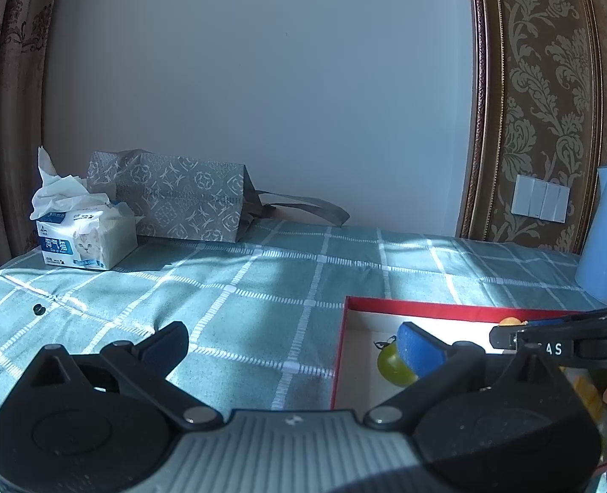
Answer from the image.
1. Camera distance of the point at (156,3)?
59.1 centimeters
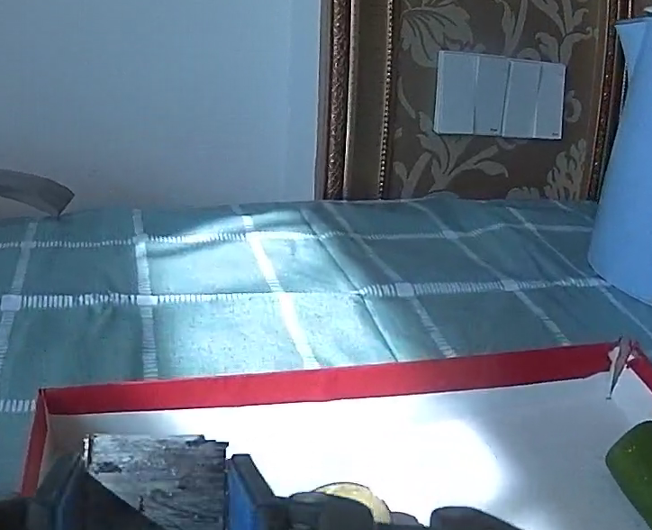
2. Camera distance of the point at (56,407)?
27.0 centimeters
